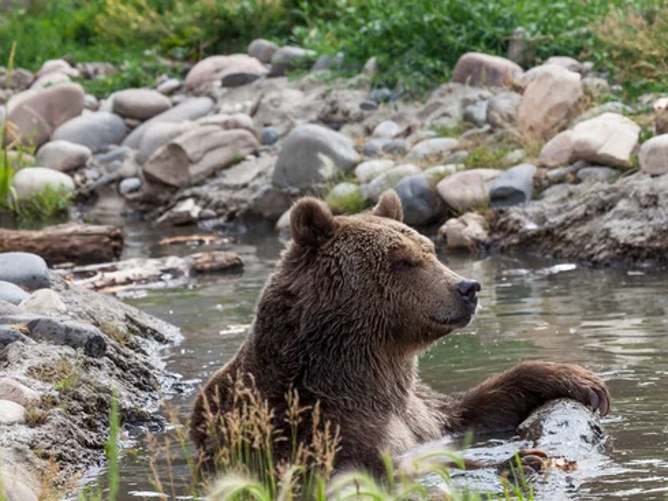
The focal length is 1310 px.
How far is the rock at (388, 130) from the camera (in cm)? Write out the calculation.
Endpoints: (373, 129), (402, 129)
True size ≈ 37.4 cm
Size in the image = 402 − 373 = 29 px
Distance = focal length × true size / size in the image = 1310 × 37.4 / 29 = 1689.4 cm
